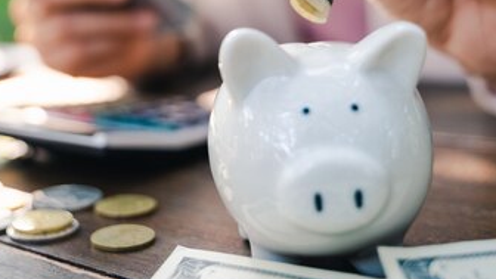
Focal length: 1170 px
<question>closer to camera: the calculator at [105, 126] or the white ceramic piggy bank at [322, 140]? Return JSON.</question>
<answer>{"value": "white ceramic piggy bank"}</answer>
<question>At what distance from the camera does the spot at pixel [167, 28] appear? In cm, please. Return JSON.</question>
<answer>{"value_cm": 62.8}</answer>
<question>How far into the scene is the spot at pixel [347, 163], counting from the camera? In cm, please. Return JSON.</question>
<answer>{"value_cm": 29.3}</answer>
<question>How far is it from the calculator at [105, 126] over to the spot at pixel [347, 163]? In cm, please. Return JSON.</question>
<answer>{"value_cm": 14.3}</answer>
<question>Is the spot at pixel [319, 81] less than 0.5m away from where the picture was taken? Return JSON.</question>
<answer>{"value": true}</answer>
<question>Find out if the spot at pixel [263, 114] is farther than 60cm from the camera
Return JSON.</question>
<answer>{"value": false}</answer>
